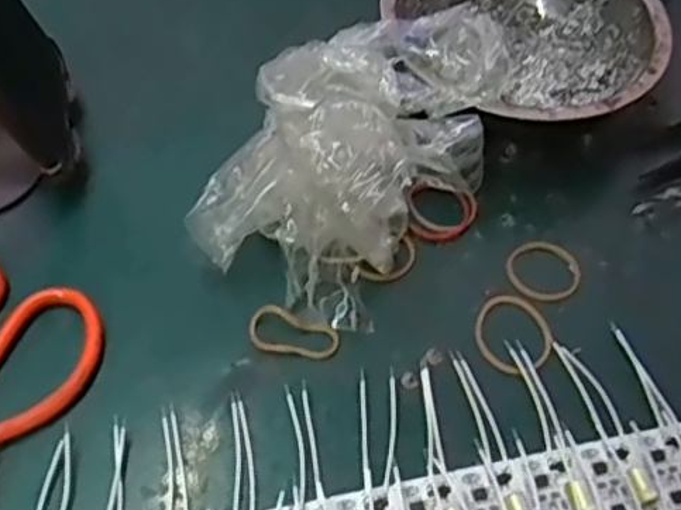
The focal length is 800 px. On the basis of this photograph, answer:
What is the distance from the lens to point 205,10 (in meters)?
0.77

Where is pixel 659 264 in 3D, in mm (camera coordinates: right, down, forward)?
(134, 4, 338)

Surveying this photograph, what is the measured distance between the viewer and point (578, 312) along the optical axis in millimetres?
321

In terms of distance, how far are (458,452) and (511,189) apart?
0.13 metres

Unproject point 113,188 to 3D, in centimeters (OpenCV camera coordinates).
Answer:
(-26.0, -7.7, 92.2)

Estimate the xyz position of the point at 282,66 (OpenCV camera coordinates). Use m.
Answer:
(-0.025, -0.080, 0.342)

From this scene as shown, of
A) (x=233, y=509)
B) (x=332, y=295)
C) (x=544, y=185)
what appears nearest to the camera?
(x=233, y=509)

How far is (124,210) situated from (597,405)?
73.4 centimetres

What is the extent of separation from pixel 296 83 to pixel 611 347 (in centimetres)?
16.8

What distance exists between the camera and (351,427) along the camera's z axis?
11.30 inches

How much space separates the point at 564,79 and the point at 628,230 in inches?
3.03

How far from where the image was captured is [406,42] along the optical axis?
0.34m

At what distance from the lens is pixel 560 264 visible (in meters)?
0.33

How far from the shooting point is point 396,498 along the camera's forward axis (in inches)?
10.81

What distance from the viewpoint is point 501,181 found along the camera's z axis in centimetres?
35.7

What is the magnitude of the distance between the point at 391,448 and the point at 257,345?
0.210 ft

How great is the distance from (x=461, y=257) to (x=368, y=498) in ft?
0.36

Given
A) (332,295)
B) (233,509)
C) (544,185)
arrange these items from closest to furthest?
1. (233,509)
2. (332,295)
3. (544,185)

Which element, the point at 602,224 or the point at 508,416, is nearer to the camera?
the point at 508,416

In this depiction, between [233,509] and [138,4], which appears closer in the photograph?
[233,509]

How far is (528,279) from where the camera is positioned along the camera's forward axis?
32.9 centimetres

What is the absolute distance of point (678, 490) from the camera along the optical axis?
0.924 feet

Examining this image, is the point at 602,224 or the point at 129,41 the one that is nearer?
the point at 602,224
